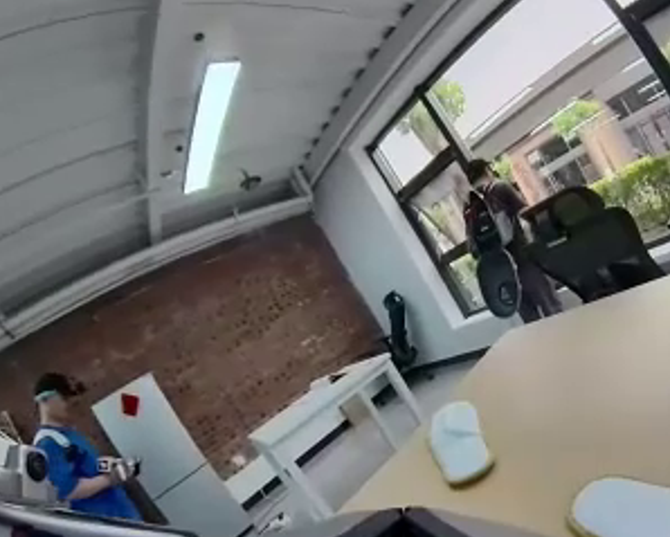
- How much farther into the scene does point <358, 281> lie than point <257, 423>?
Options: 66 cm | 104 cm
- 104 cm
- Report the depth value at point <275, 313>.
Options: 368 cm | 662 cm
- 368 cm
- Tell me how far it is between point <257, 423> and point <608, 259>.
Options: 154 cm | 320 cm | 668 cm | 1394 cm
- 320 cm
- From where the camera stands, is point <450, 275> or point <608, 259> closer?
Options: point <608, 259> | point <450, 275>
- point <608, 259>
